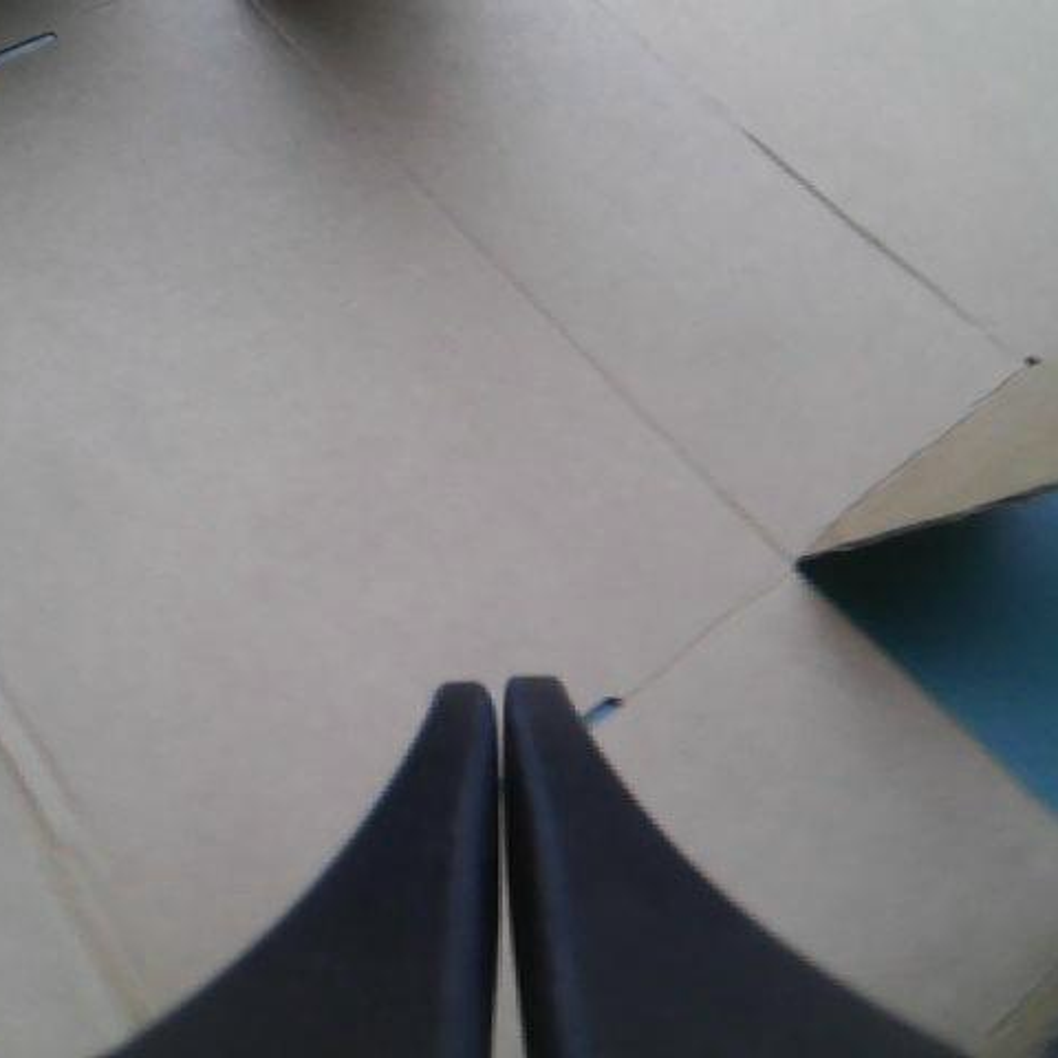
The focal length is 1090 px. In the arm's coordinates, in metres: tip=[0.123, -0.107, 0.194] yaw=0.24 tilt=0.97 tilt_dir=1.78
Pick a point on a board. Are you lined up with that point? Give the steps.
Board: pixel (344, 397)
Spot straight below the gripper: (475, 971)
Offset right in the picture ≈ -0.032 m
Offset up in the picture ≈ 0.138 m
Picture right, in the arm's axes = (cos(yaw), sin(yaw)) = (cos(0.24), sin(0.24)) = (0.971, 0.238)
Picture up, in the arm's axes = (-sin(yaw), cos(yaw)) = (-0.238, 0.971)
Move = offset right · picture right + offset up · picture up = -0.032 · (0.971, 0.238) + 0.138 · (-0.238, 0.971) = (-0.064, 0.126) m
Goal = tip + move = (0.123, -0.107) + (-0.064, 0.126) = (0.059, 0.019) m
Length of the move = √((-0.064)² + 0.126²) = 0.141 m
Lined up (within 0.02 m)? 0.141 ≥ 0.02, so no
